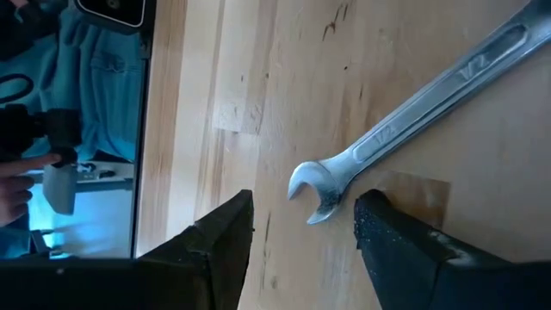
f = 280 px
Tell me whether the silver wrench at column 523, row 34 is above or below the gripper axis in the wrist view, and how far.
(a) 59 millimetres up (b) 59 millimetres down
Answer: a
How far apart sideways are the gripper tips and the silver wrench at column 523, row 34, and in what direction?
(a) 44 millimetres left (b) 44 millimetres right
Answer: b
Estimate depth: the silver wrench at column 523, row 34.
(a) 62 millimetres (b) 30 millimetres (c) 130 millimetres
Answer: a
